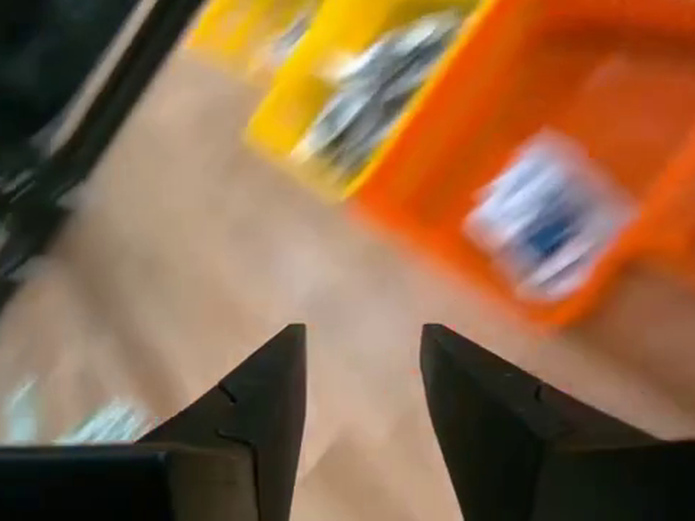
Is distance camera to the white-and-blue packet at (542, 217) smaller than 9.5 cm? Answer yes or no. no
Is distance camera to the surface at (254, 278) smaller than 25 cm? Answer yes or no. no
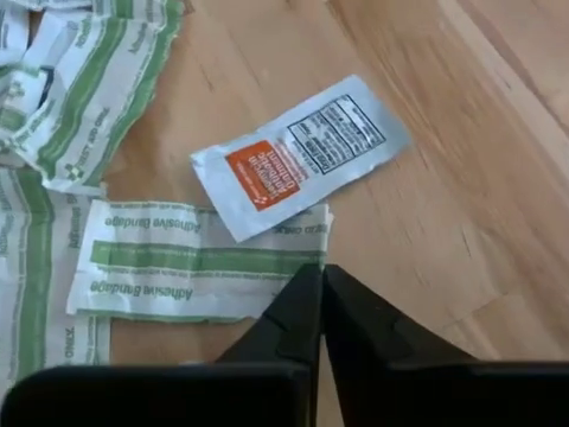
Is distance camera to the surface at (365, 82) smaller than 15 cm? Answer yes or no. yes
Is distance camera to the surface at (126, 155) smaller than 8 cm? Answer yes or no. no
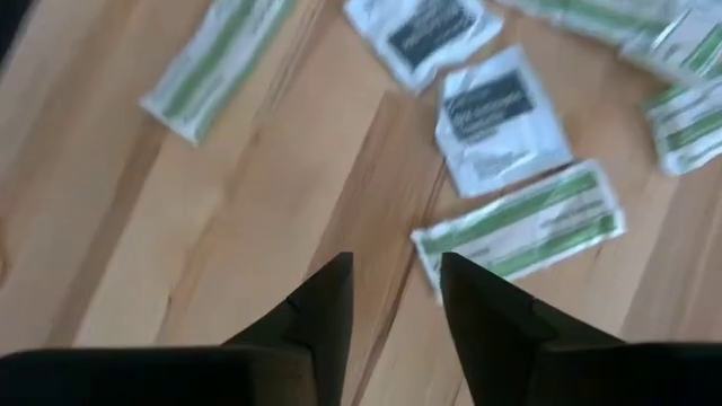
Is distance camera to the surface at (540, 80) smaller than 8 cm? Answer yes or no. no
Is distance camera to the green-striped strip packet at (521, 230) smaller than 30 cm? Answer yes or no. yes
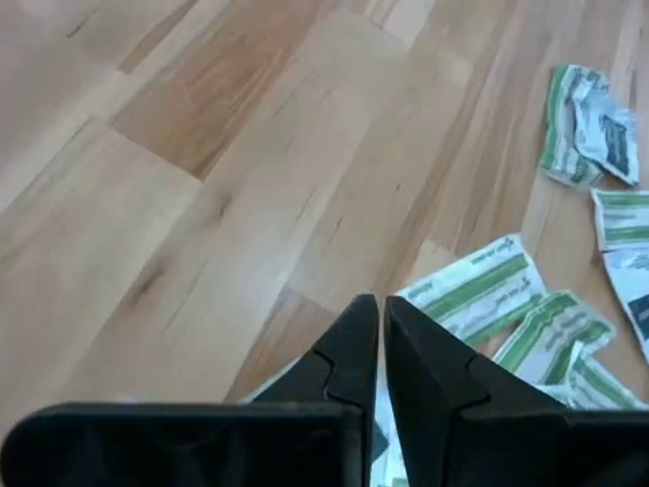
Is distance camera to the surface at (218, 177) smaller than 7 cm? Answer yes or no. no
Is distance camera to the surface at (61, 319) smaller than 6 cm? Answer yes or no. no
